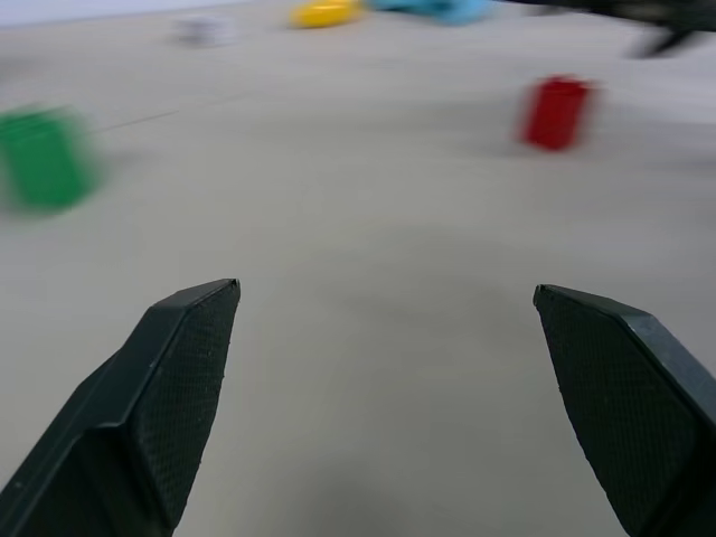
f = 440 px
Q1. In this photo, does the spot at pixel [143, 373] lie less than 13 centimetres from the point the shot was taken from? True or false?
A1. true

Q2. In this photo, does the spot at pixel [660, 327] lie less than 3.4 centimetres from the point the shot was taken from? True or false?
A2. false

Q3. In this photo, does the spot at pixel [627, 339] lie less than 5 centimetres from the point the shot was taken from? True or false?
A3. false

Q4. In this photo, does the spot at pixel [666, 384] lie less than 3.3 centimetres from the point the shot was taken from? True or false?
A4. false

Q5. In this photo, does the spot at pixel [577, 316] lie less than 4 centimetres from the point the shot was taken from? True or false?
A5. false

